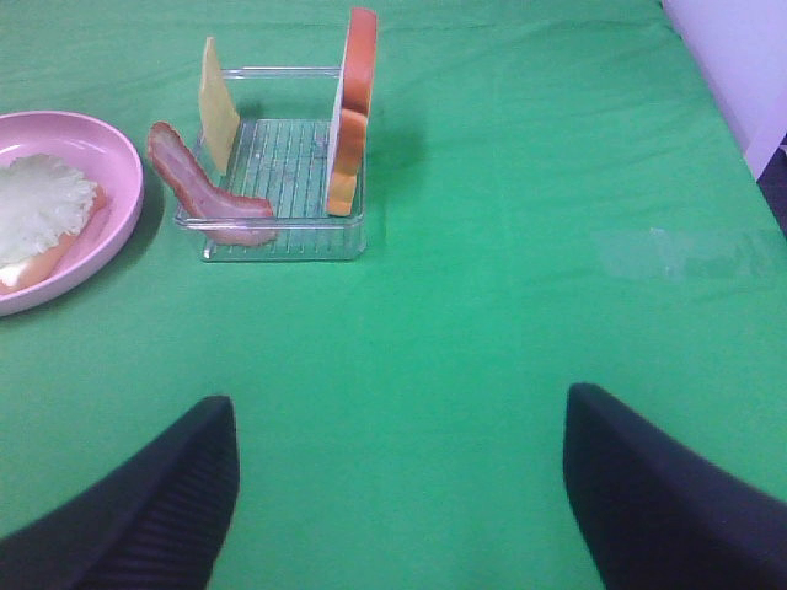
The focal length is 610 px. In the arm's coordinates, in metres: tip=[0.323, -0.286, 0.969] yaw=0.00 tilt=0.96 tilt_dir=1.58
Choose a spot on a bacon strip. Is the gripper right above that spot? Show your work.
Bacon strip: pixel (205, 202)
Spot straight below the gripper: below the image
Error right in the image ≈ -0.131 m
Error up in the image ≈ 0.254 m
Image right, in the arm's axes = (cos(yaw), sin(yaw)) = (cos(0.00), sin(0.00)) = (1.000, 0.000)
Image up, in the arm's axes = (-sin(yaw), cos(yaw)) = (0.000, 1.000)
Move = error right * image right + error up * image up = -0.131 * (1.000, 0.000) + 0.254 * (0.000, 1.000) = (-0.131, 0.254) m
New position = tip + move = (0.323, -0.286) + (-0.131, 0.254) = (0.192, -0.032) m
Distance to move = sqrt((-0.131)^2 + 0.254^2) = 0.286 m
Lined up (within 0.02 m)? 0.286 >= 0.02, so no
